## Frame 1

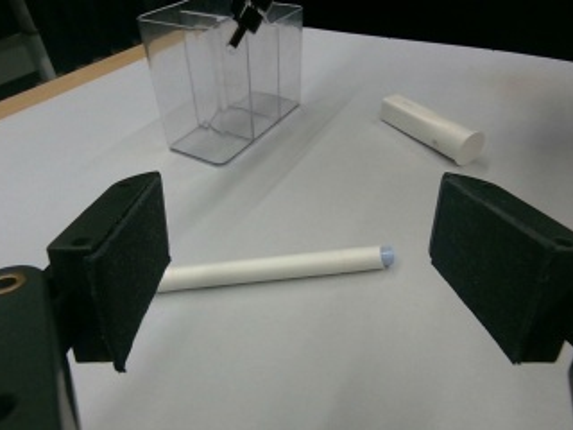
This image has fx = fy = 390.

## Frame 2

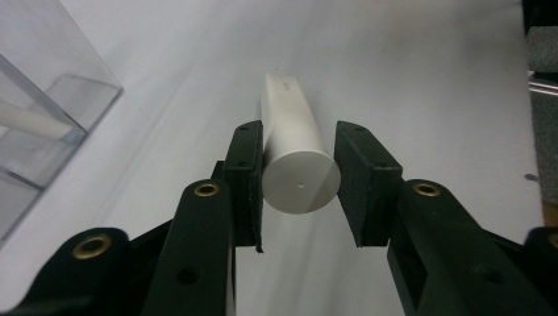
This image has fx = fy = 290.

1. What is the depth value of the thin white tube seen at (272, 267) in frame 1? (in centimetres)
about 20.9 centimeters
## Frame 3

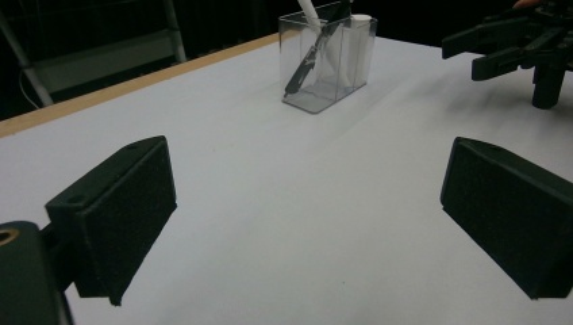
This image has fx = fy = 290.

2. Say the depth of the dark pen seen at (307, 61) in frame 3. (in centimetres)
about 33.0 centimeters
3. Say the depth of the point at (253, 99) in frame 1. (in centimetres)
about 30.2 centimeters
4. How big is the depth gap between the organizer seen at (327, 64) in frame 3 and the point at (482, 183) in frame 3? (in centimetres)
about 24.8 centimeters
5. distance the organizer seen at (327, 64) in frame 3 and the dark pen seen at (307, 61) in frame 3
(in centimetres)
about 2.3 centimeters
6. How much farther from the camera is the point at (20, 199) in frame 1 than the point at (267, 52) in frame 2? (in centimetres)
6.5 centimeters
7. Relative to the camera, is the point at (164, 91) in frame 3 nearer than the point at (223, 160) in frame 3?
no
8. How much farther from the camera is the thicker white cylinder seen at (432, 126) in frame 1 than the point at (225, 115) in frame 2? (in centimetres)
11.5 centimeters
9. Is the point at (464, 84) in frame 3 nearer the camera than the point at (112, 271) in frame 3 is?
no
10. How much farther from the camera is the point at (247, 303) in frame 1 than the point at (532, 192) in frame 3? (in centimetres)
13.5 centimeters
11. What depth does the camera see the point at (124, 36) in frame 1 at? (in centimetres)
about 204.1 centimeters
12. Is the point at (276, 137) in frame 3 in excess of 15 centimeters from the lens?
yes
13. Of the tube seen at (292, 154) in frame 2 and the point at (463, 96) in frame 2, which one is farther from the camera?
the point at (463, 96) in frame 2
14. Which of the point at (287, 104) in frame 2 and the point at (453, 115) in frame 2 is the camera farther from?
the point at (453, 115) in frame 2
